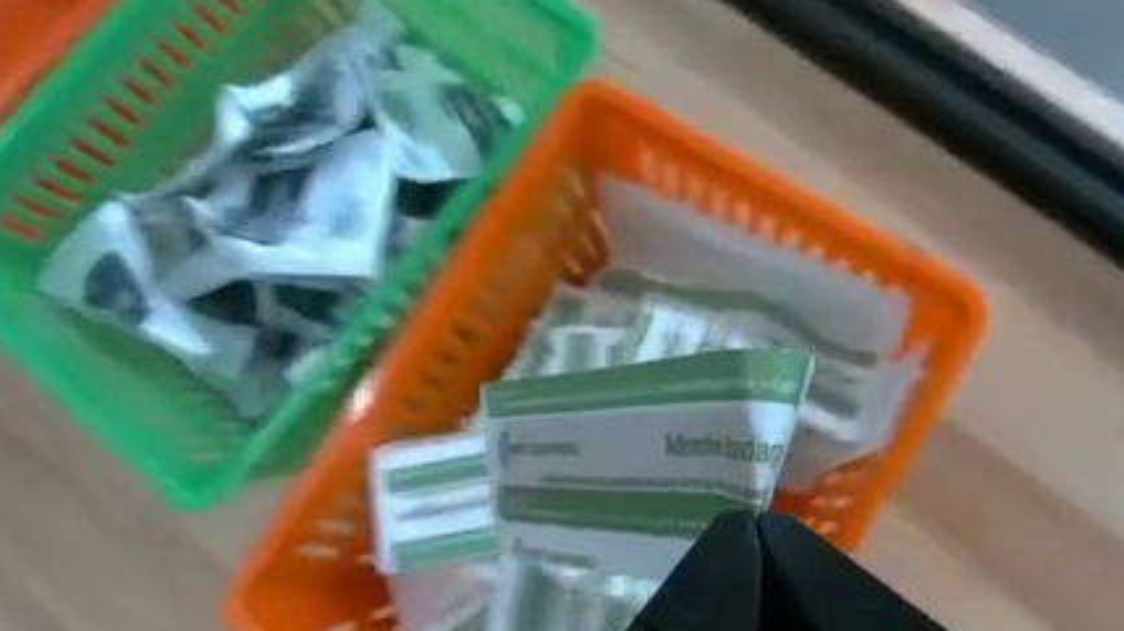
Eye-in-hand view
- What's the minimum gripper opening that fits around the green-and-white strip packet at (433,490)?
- about 26 mm
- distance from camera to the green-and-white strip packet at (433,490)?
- about 195 mm
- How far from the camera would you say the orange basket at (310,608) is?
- about 199 mm
